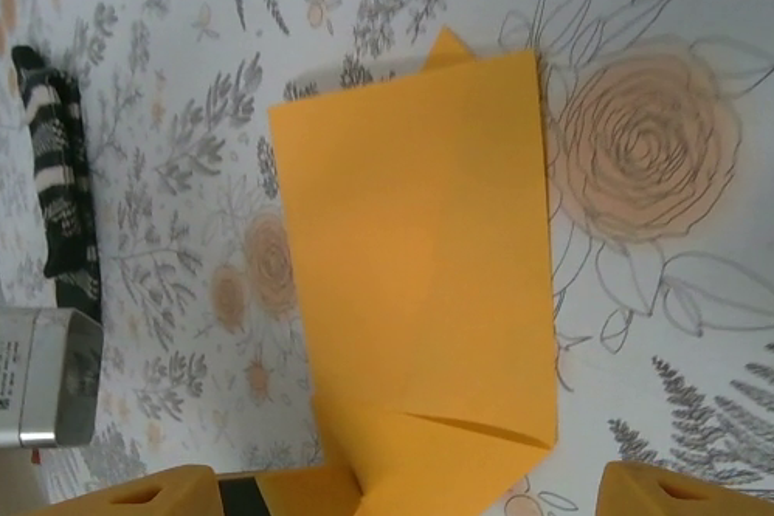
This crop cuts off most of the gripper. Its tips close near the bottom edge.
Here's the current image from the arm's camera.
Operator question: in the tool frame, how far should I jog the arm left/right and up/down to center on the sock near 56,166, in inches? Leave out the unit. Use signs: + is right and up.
(-8.3, -1.2)

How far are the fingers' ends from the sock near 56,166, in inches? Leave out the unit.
14.1

